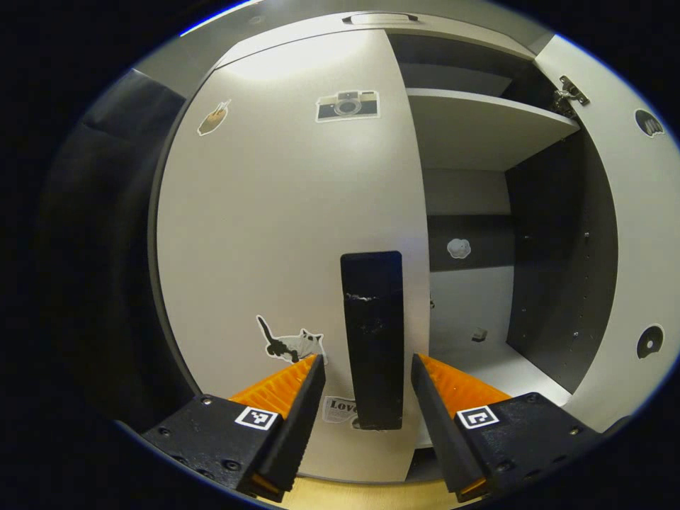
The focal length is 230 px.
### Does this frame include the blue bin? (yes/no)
no

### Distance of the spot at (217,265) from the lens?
6.5 in

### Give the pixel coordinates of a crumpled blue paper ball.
no crumpled blue paper ball in view

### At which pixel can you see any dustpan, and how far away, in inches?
no dustpan in view

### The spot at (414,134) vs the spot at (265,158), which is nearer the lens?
the spot at (414,134)

